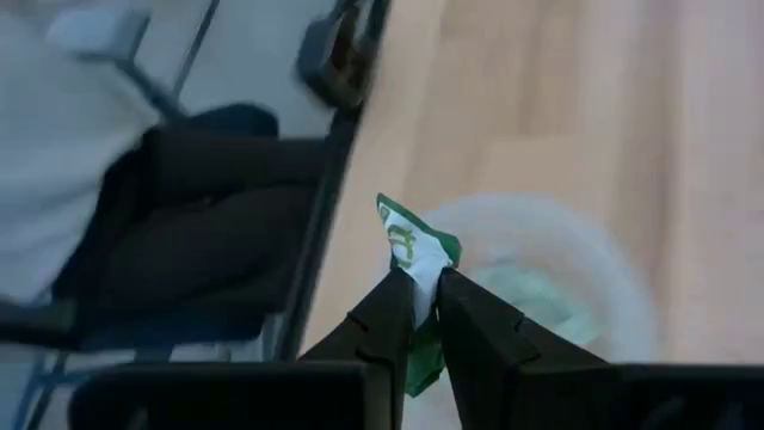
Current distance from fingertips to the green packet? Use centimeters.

1.0 cm

